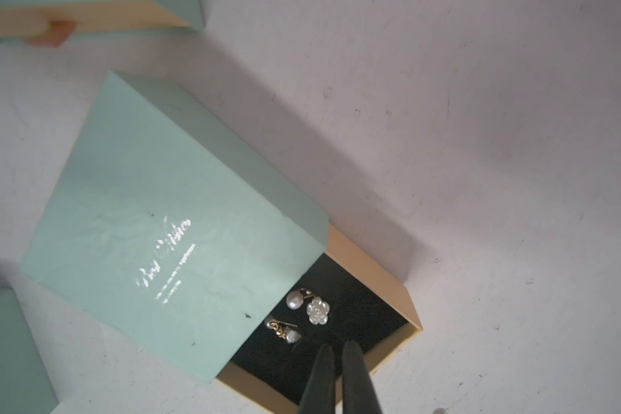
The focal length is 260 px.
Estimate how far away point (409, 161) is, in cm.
12.8
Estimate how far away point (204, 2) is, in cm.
10.7
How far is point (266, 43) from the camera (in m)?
0.112
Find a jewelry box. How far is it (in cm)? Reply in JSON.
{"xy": [172, 216], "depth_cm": 9.8}
